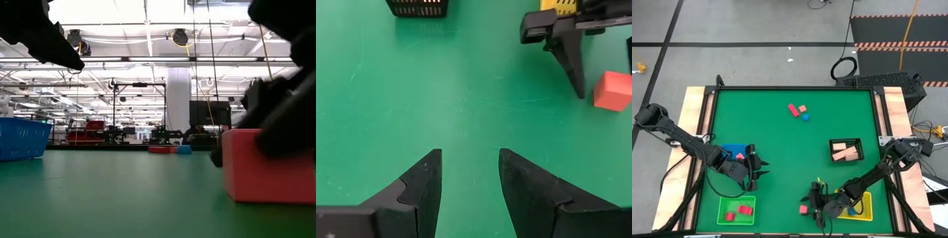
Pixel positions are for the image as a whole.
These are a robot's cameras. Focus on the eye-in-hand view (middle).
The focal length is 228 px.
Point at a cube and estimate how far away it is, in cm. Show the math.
Pixel: (630, 89)
Opposite edges: (611, 109), (618, 72)
Apparent span = sqrt((618 - 611)^2 + (109 - 72)^2) = 38 px
Actual span: about 4.1 cm
Distance = focal length * actual span / apparent span = 228 * 4.1 / 38 = 24.6 cm
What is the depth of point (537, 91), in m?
0.279
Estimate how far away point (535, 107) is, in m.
0.267
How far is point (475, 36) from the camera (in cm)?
33.8
